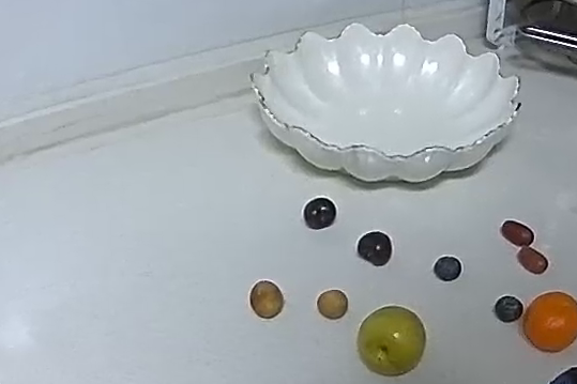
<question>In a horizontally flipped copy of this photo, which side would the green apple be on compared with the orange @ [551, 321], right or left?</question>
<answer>right</answer>
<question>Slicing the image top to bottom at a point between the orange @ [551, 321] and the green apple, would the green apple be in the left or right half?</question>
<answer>left</answer>
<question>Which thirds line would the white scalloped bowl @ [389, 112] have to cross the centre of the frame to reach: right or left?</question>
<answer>left</answer>
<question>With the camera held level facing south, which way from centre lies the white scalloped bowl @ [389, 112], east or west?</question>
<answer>west</answer>
